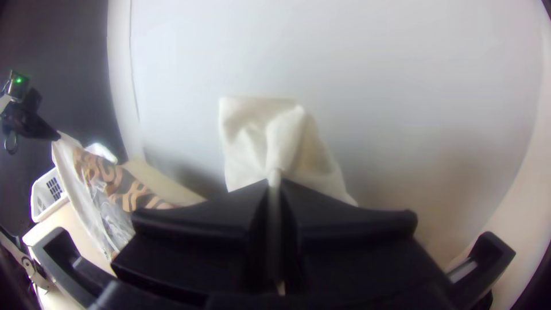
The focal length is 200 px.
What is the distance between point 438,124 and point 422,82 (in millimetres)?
118

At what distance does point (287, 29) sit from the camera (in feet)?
1.520

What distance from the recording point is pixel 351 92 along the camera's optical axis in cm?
45.4

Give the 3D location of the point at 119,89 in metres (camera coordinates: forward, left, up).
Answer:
(1.079, 1.148, 0.309)

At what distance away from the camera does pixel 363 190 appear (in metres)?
0.533

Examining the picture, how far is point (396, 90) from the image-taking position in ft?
1.318

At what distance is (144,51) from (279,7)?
2.468 feet

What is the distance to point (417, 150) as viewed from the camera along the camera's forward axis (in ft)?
1.380

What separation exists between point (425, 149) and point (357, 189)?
0.769 feet

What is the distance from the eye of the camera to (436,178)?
413mm

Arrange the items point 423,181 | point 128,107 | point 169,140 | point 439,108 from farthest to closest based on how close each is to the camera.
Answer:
point 128,107, point 169,140, point 423,181, point 439,108

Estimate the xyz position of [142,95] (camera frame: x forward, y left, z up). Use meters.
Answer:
(0.902, 0.742, 0.203)

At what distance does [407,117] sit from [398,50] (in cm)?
16.6

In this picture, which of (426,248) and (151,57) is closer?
(426,248)

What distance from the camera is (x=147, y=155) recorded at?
113.2cm

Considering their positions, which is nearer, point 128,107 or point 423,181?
point 423,181

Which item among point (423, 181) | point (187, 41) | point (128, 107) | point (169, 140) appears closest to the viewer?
point (423, 181)

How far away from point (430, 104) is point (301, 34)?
37.1 cm

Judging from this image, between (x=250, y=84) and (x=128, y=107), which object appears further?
(x=128, y=107)

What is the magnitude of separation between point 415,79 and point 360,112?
6.62 inches

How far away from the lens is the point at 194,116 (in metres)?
0.742

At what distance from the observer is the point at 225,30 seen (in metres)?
0.542

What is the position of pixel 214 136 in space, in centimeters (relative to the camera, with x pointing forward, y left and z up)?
(72.7, 23.3, -2.0)
